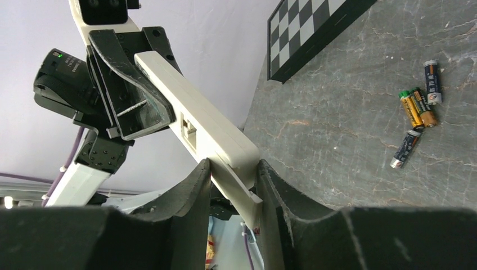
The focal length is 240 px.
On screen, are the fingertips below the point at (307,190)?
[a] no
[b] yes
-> a
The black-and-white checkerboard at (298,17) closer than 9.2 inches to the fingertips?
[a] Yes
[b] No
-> b
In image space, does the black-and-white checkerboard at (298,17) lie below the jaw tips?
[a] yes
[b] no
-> b
